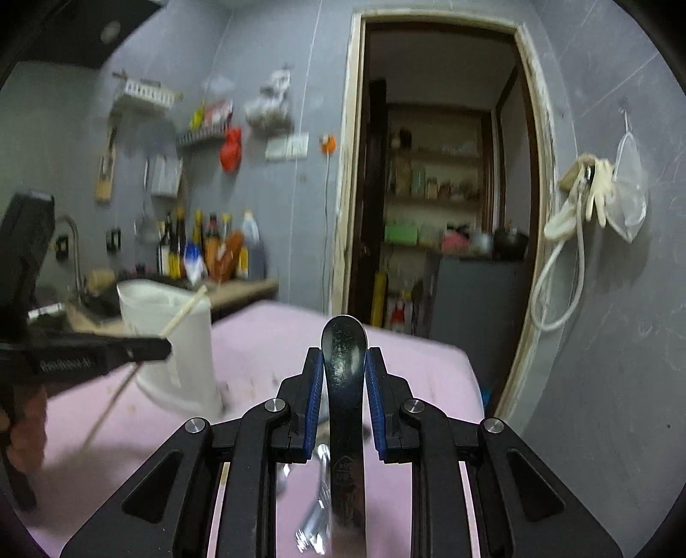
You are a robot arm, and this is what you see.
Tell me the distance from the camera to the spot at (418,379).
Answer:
14.3 inches
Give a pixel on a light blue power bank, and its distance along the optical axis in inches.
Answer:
No light blue power bank in view, so I can't say.
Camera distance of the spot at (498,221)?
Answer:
65.2 inches
